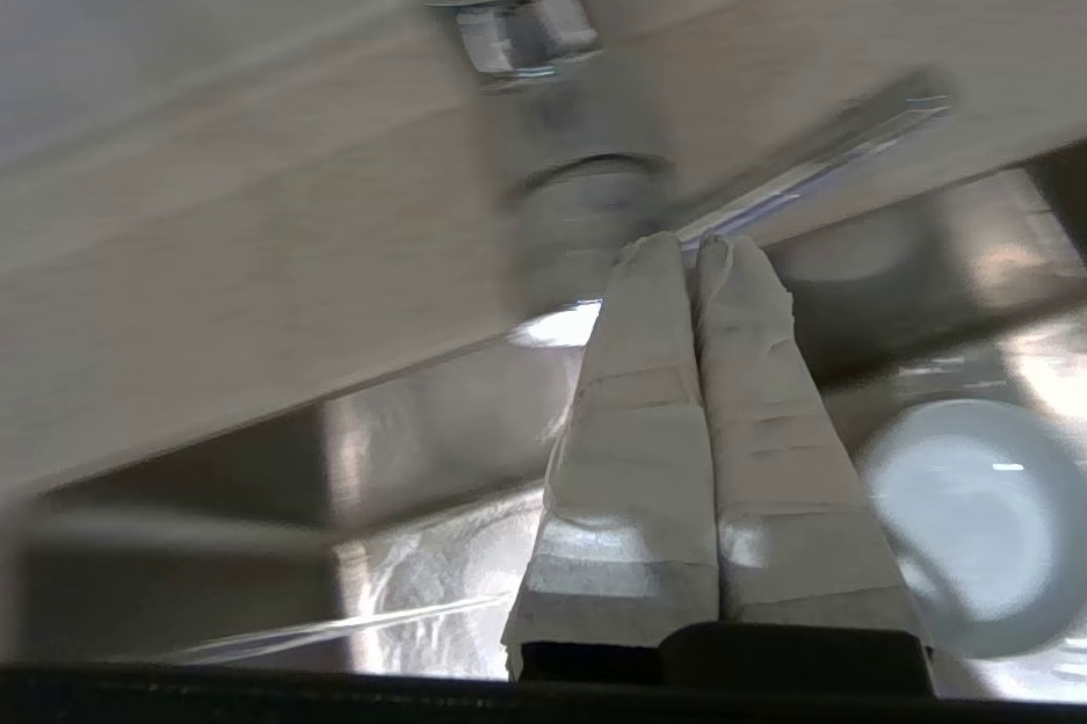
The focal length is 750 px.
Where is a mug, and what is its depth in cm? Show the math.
Pixel: (980, 526)
Edge pixels: (939, 400), (1053, 640)
Apparent span = √((1053 - 939)² + (640 - 400)²) = 266 px
Physical span ≈ 12.4 cm
Depth = focal length × physical span / apparent span = 750 × 12.4 / 266 = 35.0 cm
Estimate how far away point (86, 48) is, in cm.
25.4
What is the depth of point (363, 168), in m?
0.289
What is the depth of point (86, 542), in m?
0.293
